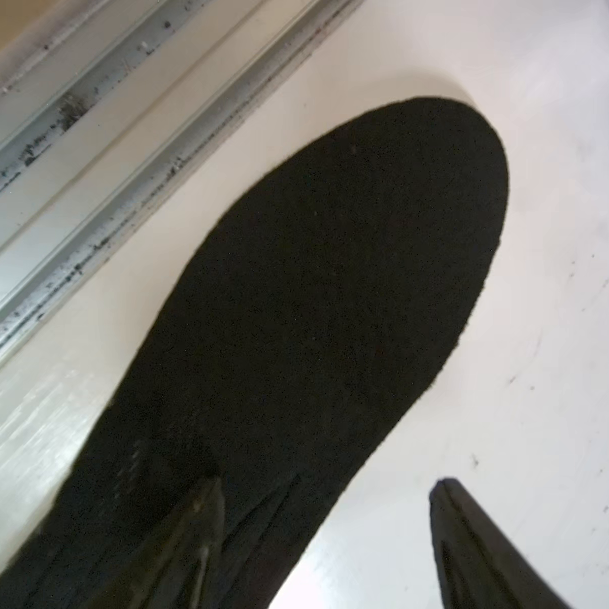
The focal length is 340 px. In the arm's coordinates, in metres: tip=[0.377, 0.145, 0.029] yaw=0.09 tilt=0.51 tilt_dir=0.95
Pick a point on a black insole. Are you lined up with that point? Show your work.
Black insole: at (306, 331)
Spot straight below the gripper: (321, 478)
Error right in the image ~ -0.004 m
Error up in the image ~ 0.043 m
Image right, in the arm's axes = (cos(yaw), sin(yaw)) = (cos(0.09), sin(0.09)) = (0.996, 0.090)
Image up, in the arm's axes = (-sin(yaw), cos(yaw)) = (-0.090, 0.996)
Move = error right * image right + error up * image up = -0.004 * (0.996, 0.090) + 0.043 * (-0.090, 0.996) = (-0.008, 0.042) m
Goal = tip + move = (0.377, 0.145) + (-0.008, 0.042) = (0.369, 0.187) m
Length of the move = sqrt((-0.008)**2 + 0.042**2) = 0.043 m
Lined up (within 0.02 m)? 0.043 >= 0.02, so no
